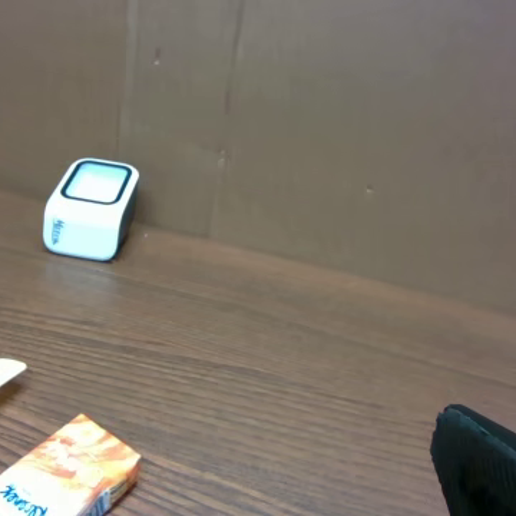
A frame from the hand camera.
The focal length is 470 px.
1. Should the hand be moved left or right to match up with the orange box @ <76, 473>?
Left.
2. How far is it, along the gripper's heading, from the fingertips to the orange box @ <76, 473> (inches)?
About 4.4 in.
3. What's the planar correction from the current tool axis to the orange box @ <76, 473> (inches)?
Left 3.0 in, down 5.8 in.
